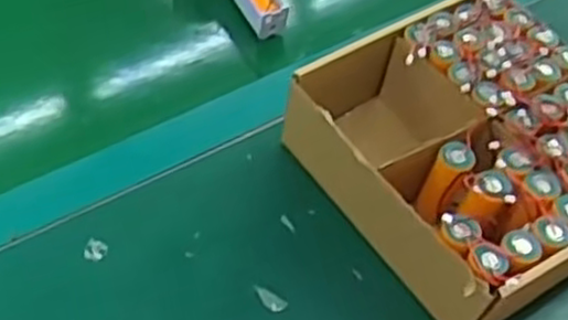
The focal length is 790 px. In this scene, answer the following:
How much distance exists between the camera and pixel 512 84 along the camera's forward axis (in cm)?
54.9

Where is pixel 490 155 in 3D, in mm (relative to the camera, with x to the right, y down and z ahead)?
(127, -3, 515)

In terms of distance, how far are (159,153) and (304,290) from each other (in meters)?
0.153

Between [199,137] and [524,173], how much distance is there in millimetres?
232

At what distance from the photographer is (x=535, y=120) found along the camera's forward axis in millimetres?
533

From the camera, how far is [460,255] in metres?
0.458

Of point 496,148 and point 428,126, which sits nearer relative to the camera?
point 496,148

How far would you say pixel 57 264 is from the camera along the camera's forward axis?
512 millimetres

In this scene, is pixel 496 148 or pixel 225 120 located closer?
pixel 496 148

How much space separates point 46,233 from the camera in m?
0.522

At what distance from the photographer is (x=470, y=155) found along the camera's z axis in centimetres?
50.7

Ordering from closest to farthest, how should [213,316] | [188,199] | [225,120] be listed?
[213,316] → [188,199] → [225,120]

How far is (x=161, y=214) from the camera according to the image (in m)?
0.544

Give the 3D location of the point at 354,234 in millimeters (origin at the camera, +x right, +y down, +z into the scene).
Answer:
(47, 51, 551)

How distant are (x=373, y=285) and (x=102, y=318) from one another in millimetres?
179

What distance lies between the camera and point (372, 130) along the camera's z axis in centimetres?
64.0

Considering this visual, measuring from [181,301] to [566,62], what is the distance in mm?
311

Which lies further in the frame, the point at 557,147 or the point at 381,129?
the point at 381,129

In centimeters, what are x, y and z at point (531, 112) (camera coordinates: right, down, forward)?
(15.8, -3.1, 53.7)

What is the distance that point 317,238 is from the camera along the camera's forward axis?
546mm

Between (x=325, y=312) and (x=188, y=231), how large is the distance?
107 millimetres

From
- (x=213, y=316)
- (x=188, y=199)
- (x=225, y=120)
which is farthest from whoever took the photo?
(x=225, y=120)

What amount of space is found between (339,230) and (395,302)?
63 millimetres
